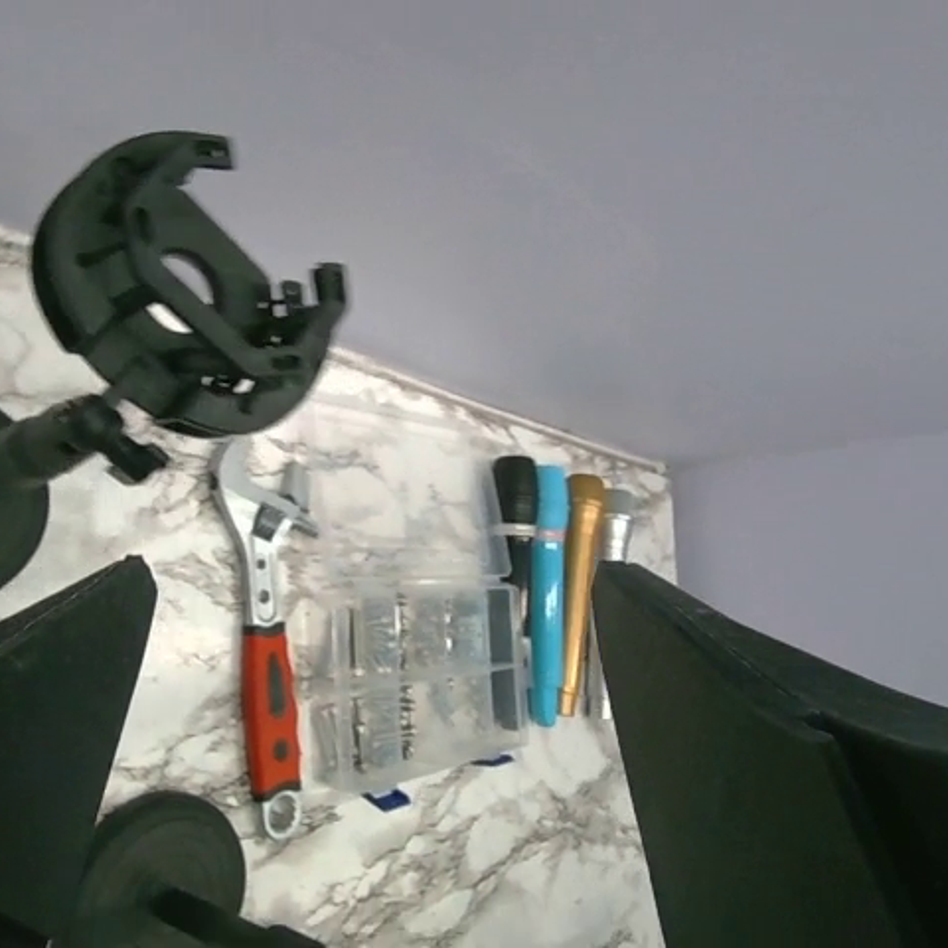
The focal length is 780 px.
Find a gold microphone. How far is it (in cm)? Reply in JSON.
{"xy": [587, 488], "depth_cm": 76.4}
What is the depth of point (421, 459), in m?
0.641
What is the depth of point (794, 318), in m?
0.548
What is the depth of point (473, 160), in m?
0.372
